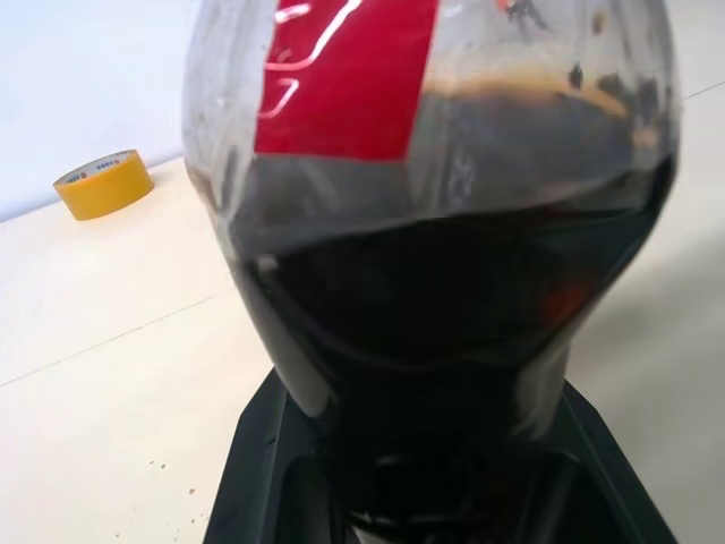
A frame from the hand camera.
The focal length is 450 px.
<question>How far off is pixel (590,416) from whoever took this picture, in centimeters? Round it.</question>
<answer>Roughly 7 centimeters.</answer>
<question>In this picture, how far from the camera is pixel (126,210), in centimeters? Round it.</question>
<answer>Estimated at 43 centimeters.</answer>
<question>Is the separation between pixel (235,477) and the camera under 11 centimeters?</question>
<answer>Yep.</answer>
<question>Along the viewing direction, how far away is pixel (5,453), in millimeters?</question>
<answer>188 millimeters or so.</answer>
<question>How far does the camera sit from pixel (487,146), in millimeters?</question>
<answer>Depth: 101 millimeters.</answer>
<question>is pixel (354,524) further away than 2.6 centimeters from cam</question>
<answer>Yep.</answer>
